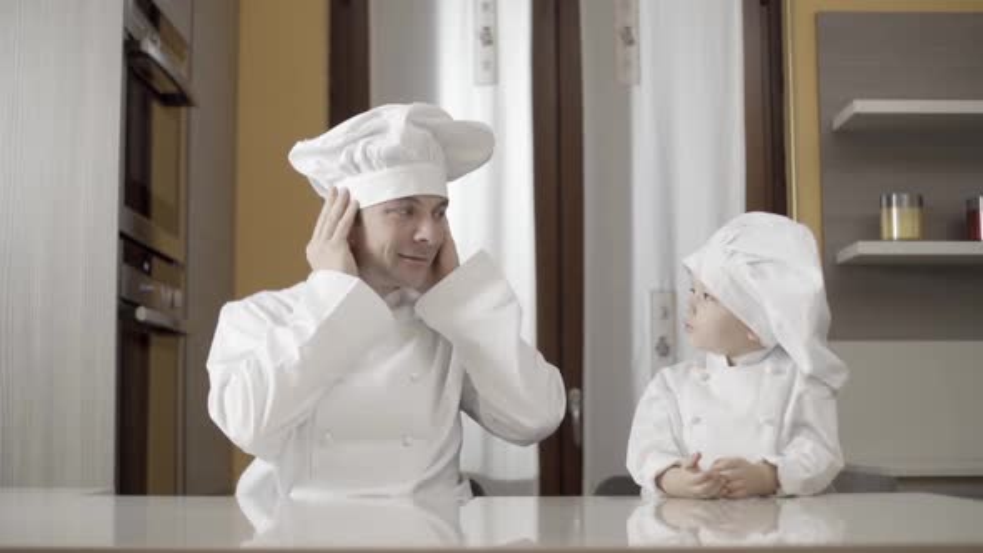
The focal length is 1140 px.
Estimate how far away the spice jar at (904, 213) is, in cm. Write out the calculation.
Opposite edges: (901, 192), (901, 240)
Real span ≈ 13.2 cm
Apparent span = 240 - 192 = 48 px
Distance from the camera = focal length × real span / apparent span = 1140 × 13.2 / 48 = 313.5 cm
